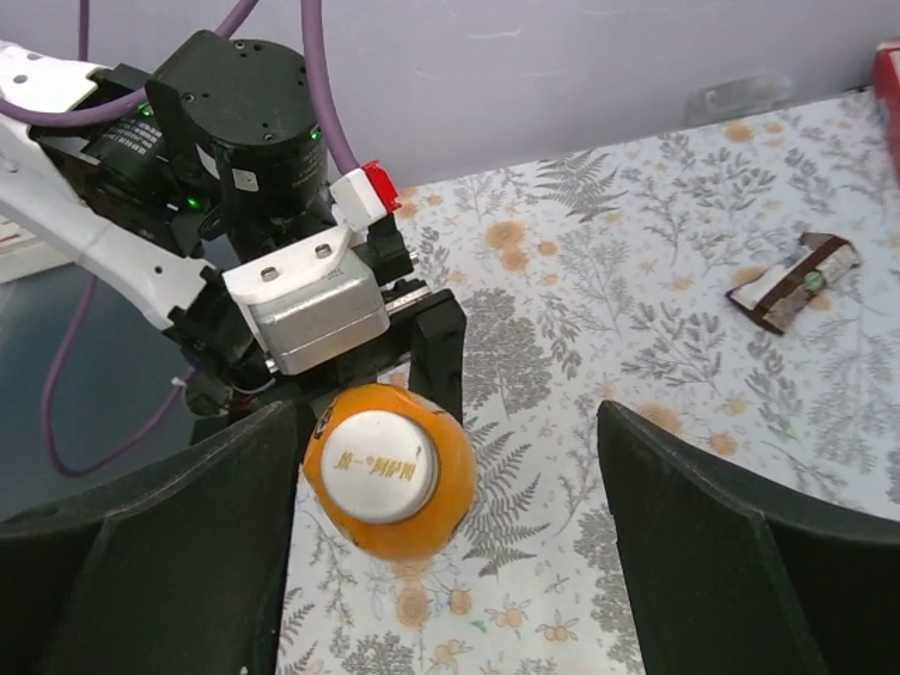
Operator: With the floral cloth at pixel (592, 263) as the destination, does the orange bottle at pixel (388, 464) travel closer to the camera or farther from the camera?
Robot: farther
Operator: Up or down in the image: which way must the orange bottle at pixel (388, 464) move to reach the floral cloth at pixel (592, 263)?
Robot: up
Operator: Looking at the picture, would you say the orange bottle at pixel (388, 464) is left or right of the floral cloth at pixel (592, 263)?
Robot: left
